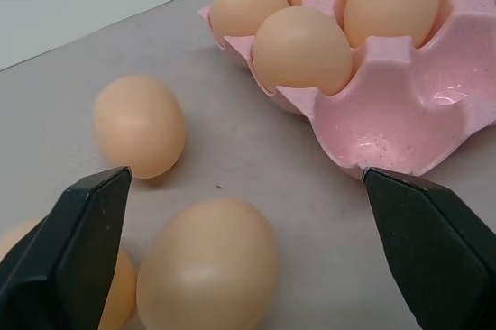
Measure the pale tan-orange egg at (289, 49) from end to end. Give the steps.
Physical size: about 3.9 cm
Endpoints: (252, 48), (350, 51)
Apparent size = sqrt((350 - 252)^2 + (51 - 48)^2) = 98 px
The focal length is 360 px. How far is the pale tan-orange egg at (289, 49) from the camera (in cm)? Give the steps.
Distance from the camera = focal length * physical size / apparent size = 360 * 3.9 / 98 = 14.3 cm
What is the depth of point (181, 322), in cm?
9.4
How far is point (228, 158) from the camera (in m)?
0.157
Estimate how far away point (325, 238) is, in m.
0.129
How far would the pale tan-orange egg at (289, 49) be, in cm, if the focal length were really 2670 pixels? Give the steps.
Distance from the camera = focal length * physical size / apparent size = 2670 * 3.9 / 98 = 106.3 cm
